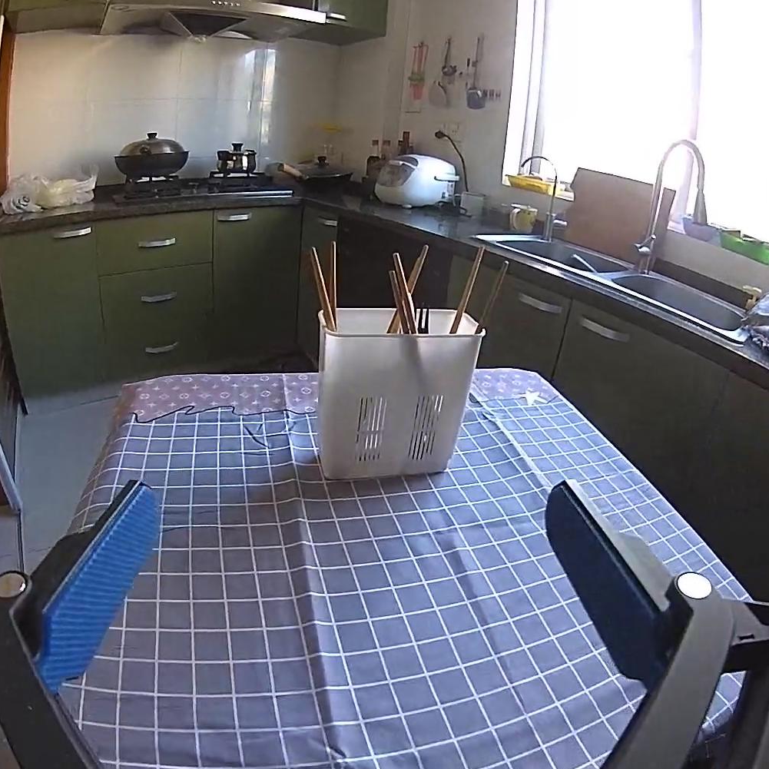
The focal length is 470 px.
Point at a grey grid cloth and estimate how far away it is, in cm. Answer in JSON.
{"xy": [382, 661], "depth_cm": 27.4}
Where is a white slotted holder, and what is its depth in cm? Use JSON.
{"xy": [391, 391], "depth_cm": 41.5}
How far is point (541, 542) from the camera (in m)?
0.384
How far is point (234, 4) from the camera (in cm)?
147.3
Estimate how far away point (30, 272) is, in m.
1.413
